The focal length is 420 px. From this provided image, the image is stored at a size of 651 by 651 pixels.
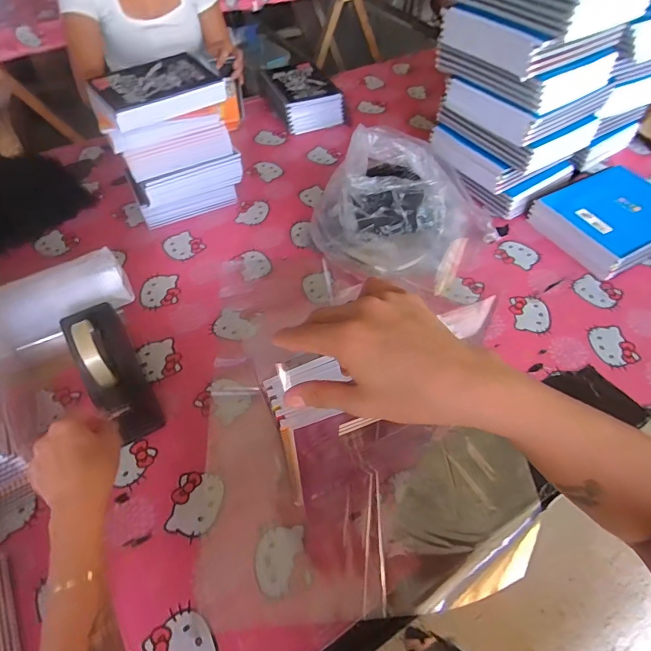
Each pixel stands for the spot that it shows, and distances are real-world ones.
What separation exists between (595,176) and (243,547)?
1.109m

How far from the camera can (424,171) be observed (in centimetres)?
83.6

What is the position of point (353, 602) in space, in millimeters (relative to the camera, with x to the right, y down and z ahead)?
(33, 331, 507)

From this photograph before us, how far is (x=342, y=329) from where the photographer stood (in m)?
0.263

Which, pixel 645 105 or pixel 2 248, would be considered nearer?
pixel 2 248

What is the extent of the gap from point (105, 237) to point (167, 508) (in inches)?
23.64

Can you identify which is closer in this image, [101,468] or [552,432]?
[552,432]

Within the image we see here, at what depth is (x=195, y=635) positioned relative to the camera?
0.494 meters

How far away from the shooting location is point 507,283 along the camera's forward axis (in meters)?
0.826

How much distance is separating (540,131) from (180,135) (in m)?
0.666

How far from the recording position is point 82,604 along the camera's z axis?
1.154 feet

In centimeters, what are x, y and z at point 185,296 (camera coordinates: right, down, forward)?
(-26.2, -5.3, 79.4)

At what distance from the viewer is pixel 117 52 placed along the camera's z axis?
1138 mm

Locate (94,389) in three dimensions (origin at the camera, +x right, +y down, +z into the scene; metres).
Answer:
(-0.319, 0.089, 0.585)

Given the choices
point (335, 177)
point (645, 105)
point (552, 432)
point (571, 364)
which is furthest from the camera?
point (645, 105)

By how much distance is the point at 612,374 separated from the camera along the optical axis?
717 mm

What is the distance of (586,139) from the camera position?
34.93 inches

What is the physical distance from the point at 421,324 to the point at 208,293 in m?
0.600

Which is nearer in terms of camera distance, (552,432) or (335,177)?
(552,432)

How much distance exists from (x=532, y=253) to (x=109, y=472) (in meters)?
0.839

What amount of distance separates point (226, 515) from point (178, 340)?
30.8 cm

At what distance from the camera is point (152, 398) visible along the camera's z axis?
671mm

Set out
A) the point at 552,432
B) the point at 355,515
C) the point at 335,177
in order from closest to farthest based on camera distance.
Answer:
the point at 552,432 < the point at 355,515 < the point at 335,177
